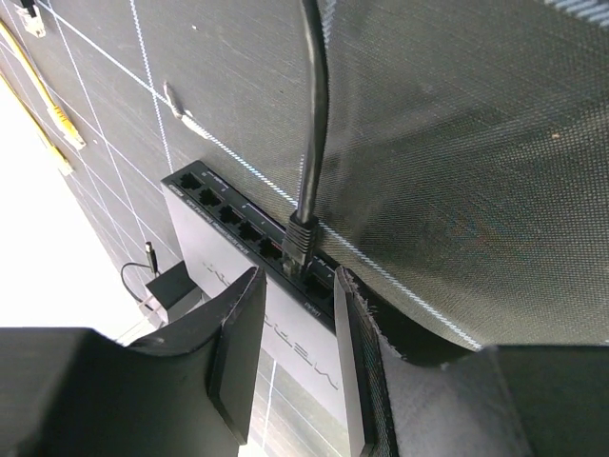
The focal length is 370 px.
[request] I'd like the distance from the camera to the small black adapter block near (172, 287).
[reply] 34.5 centimetres
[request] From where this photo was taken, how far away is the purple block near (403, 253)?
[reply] There isn't a purple block in this view.
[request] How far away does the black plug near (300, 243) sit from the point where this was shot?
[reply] 15.1 centimetres
